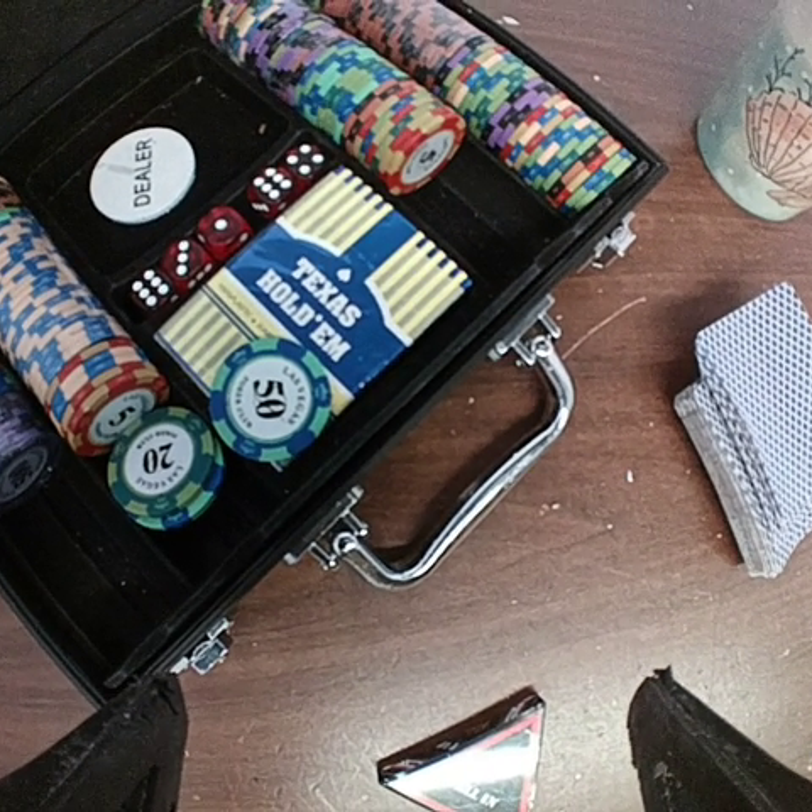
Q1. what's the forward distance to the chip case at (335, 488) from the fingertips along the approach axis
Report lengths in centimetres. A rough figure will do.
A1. Roughly 8 cm

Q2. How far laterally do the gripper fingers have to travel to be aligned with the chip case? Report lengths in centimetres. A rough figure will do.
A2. 2 cm left

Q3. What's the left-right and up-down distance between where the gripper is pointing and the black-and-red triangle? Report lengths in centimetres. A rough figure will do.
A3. 3 cm right, 11 cm down

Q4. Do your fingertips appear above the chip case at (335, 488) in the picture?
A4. No

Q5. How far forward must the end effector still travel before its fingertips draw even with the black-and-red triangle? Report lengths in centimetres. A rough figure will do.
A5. Roughly 5 cm

